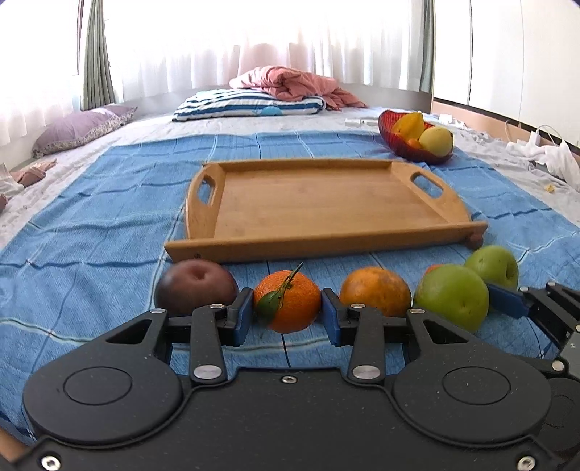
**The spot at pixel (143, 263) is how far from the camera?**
Its depth is about 25.0 centimetres.

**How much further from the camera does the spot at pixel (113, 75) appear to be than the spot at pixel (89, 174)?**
The gap is 81.3 centimetres.

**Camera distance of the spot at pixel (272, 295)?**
It's roughly 13.4 centimetres from the lens.

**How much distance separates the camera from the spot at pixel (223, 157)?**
Looks like 54.4 centimetres.

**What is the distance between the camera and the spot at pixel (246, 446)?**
Maybe 3.8 centimetres.

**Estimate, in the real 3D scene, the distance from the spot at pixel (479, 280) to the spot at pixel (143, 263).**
roughly 29.9 centimetres

